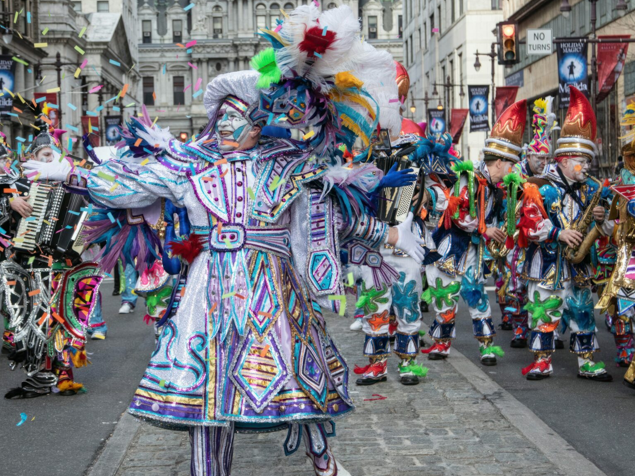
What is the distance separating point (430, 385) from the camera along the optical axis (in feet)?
27.1

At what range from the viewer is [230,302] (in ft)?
16.2

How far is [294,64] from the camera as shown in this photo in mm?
4939

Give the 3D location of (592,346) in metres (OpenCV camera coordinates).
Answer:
(2.34, 0.93, 8.77)

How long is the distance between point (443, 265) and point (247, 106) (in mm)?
4312

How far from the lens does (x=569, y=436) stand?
673 centimetres

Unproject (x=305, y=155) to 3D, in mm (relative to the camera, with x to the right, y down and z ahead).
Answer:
(-62, -423, 5208)

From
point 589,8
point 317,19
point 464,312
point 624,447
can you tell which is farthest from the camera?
point 589,8

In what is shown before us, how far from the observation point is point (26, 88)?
54.1 m

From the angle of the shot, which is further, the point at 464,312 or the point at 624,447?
the point at 464,312

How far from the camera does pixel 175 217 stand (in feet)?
17.2

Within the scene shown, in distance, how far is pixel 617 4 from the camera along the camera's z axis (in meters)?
37.4

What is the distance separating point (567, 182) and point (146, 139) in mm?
4641

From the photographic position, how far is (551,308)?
8.68 meters

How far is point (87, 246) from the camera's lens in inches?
235

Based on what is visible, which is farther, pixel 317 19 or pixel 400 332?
pixel 400 332

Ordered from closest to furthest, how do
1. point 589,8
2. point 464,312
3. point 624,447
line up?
1. point 624,447
2. point 464,312
3. point 589,8

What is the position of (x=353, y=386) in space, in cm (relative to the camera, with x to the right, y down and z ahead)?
(29, 120, 827)

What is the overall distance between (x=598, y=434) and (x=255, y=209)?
311 centimetres

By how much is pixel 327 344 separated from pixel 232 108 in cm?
132

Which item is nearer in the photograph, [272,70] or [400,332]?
[272,70]

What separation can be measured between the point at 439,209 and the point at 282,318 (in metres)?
4.42

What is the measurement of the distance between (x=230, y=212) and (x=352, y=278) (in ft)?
25.7
